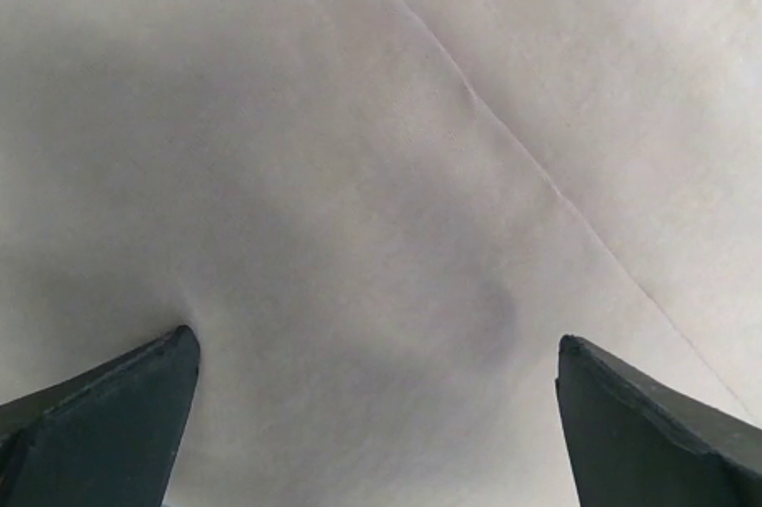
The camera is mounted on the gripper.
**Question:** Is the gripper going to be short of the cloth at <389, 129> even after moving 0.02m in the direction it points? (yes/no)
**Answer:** yes

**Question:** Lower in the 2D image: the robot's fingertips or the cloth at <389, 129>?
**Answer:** the robot's fingertips

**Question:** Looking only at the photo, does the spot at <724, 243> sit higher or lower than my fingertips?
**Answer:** higher

